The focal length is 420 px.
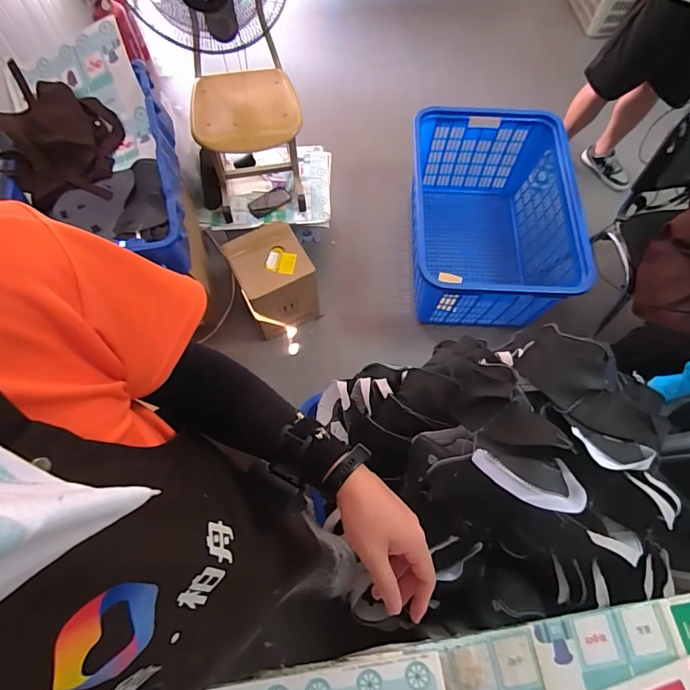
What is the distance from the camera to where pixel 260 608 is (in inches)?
17.40

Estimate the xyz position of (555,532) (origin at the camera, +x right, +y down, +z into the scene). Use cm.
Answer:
(36.1, 32.2, 72.8)

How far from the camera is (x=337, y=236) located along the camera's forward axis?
1.89 m

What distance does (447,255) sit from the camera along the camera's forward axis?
75.12 inches

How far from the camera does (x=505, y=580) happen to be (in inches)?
31.62

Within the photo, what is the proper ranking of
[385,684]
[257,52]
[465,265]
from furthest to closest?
[465,265]
[257,52]
[385,684]

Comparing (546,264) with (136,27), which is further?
(136,27)

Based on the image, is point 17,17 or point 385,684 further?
point 17,17

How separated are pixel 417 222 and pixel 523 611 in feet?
4.04

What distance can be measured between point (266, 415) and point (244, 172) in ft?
4.79

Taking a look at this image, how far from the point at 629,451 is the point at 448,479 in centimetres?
32.3

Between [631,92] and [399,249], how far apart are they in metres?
1.08

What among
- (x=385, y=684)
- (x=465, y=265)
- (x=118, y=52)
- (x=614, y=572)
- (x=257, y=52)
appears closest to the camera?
(x=385, y=684)

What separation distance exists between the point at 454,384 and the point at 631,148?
1761 mm

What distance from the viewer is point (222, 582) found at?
1.245 ft

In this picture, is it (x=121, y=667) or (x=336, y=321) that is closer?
(x=121, y=667)

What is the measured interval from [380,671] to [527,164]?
6.134 feet

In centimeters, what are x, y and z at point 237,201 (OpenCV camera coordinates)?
(-42.4, -56.5, 166.4)

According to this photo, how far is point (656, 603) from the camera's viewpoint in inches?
29.42

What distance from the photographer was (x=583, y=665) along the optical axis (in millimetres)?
706

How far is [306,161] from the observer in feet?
5.75

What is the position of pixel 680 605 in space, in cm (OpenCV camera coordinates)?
(59.3, 46.1, 75.0)

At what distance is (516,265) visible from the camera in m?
1.79
